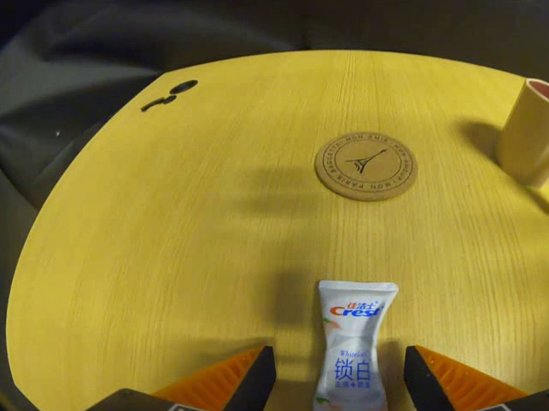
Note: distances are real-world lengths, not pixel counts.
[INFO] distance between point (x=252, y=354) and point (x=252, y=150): 20.6 cm.
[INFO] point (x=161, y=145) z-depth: 31.4 cm.
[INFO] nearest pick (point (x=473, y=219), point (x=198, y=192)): Point (x=473, y=219).
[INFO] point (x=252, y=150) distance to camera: 26.8 cm.
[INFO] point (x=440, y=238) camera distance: 17.0 cm.
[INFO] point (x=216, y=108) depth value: 34.3 cm.
